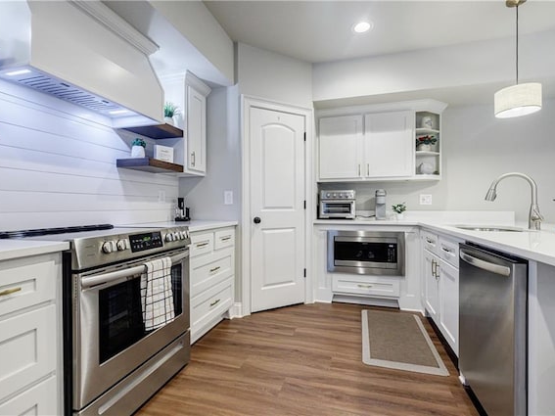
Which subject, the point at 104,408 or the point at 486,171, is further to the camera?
the point at 486,171

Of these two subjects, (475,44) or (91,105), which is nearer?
(91,105)

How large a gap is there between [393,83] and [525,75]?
1112 millimetres

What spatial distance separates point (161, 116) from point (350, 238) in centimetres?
215

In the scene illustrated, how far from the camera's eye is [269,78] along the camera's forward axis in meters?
2.94

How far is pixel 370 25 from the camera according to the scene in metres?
2.51

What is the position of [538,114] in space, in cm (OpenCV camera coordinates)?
(288, -104, 319)

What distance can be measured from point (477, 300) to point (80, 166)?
96.7 inches

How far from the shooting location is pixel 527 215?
10.6ft

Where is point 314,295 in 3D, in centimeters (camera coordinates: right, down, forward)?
(41, 97, 321)

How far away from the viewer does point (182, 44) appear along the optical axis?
2.06 metres

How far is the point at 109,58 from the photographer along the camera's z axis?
1666mm

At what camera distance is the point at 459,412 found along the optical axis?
4.88ft

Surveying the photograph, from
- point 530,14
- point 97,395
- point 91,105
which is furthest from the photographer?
point 530,14

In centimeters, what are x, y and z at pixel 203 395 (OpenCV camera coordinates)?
(-42, 106, 162)

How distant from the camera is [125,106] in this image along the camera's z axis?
176 centimetres

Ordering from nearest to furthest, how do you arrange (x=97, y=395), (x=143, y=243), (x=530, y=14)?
1. (x=97, y=395)
2. (x=143, y=243)
3. (x=530, y=14)

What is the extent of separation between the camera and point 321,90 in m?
3.16

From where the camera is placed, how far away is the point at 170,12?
5.95 ft

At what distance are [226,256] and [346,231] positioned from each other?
51.8 inches

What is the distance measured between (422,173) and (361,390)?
98.7 inches

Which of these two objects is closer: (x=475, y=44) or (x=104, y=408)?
(x=104, y=408)

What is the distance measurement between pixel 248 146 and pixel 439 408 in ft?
7.86
